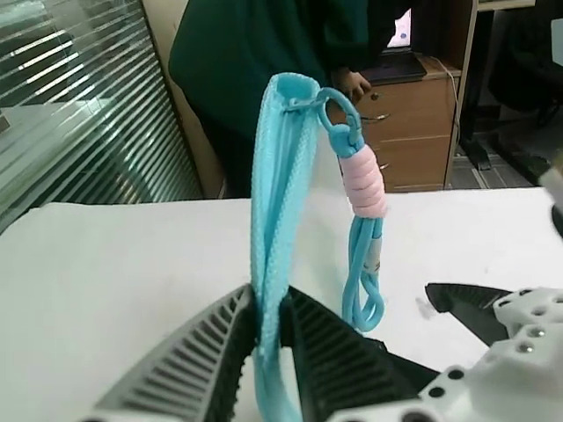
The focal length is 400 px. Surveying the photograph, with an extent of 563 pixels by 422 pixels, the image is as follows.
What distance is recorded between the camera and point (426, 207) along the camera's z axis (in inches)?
20.51

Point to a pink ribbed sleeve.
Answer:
(362, 179)

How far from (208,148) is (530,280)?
3.538ft

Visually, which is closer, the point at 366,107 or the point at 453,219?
the point at 453,219

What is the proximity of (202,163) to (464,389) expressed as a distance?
47.82 inches

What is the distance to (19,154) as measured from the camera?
26.47 inches

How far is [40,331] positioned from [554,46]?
2095 millimetres

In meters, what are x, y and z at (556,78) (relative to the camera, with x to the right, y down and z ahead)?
(1.145, -0.559, 1.656)

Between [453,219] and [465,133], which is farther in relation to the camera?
[465,133]

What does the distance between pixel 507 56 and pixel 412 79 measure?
100.0 cm

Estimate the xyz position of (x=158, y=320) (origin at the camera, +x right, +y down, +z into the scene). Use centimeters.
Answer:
(-13.2, 11.6, 42.6)

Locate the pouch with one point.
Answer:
[277,176]

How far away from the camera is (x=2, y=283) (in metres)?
0.507

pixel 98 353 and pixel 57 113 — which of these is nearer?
pixel 98 353

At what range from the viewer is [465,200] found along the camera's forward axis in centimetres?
52.1

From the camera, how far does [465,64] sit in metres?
1.165

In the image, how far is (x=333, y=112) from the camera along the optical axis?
124.9 centimetres

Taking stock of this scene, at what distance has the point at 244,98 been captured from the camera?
822 millimetres

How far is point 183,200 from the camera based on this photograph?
121.1 cm
